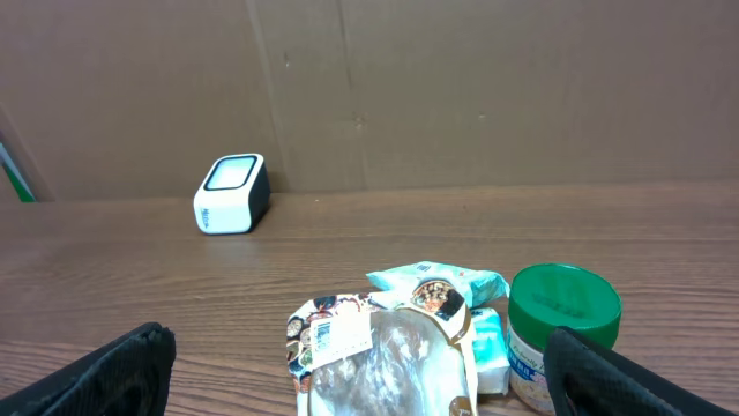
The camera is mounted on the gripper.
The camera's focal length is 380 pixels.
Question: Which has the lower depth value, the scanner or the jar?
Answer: The jar.

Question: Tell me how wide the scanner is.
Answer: 11.9 cm.

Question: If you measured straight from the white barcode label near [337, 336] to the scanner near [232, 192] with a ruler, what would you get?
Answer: 35.2 cm.

